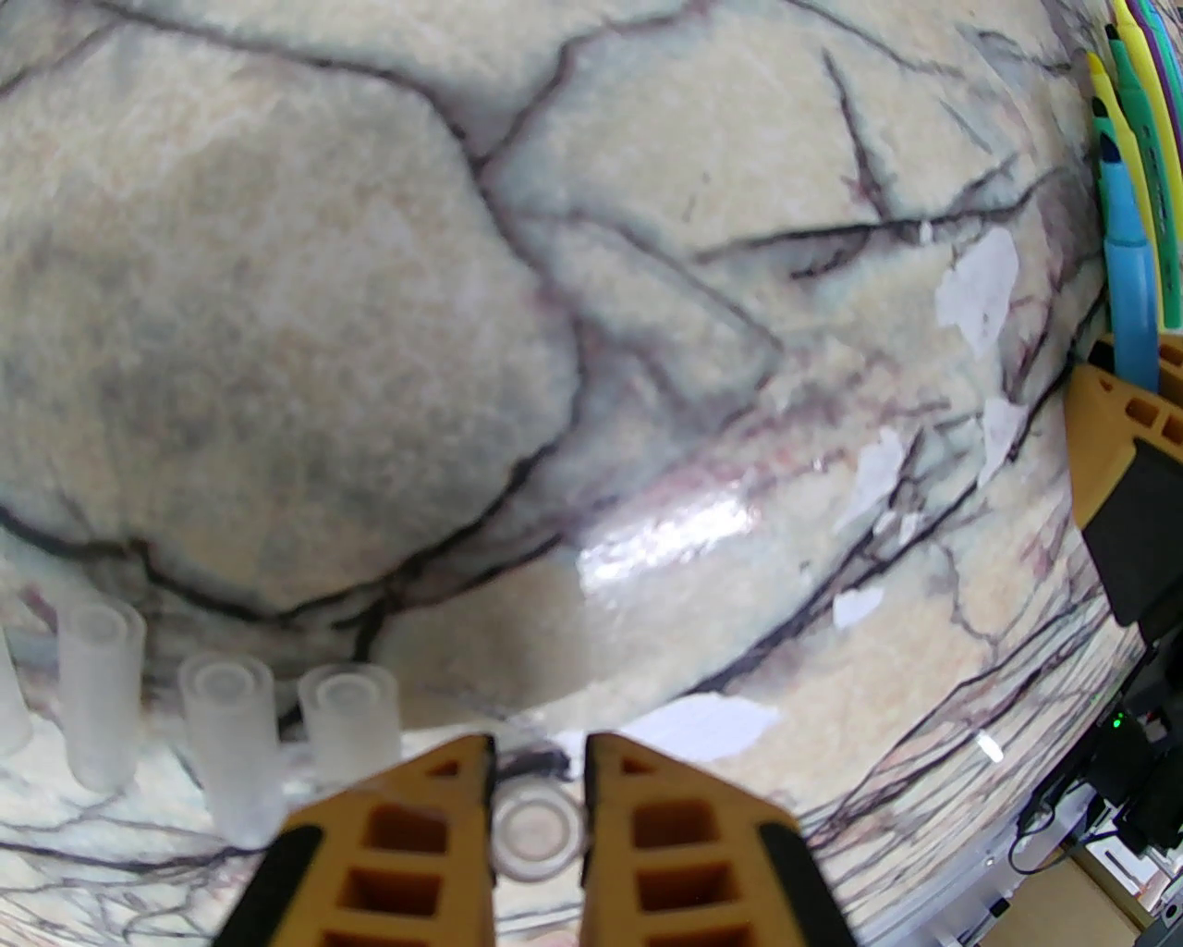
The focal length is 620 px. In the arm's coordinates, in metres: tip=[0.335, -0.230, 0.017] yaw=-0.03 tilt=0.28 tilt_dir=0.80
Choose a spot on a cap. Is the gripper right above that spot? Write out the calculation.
Cap: at (536, 828)
Where the gripper would land: (504, 739)
Offset right in the image ≈ -0.001 m
Offset up in the image ≈ 0.007 m (as if seen from straight overhead; perspective puts the point's pixel below the landing spot)
Image right, in the arm's axes = (cos(yaw), sin(yaw)) = (cos(-0.03), sin(-0.03)) = (1.000, -0.030)
Image up, in the arm's axes = (-sin(yaw), cos(yaw)) = (0.030, 1.000)
Move = offset right * image right + offset up * image up = -0.001 * (1.000, -0.030) + 0.007 * (0.030, 1.000) = (-0.001, 0.007) m
Target = tip + move = (0.335, -0.230) + (-0.001, 0.007) = (0.334, -0.223) m
Length of the move = sqrt((-0.001)^2 + 0.007^2) = 0.007 m
Lined up (within 0.02 m)? 0.007 < 0.02, so yes
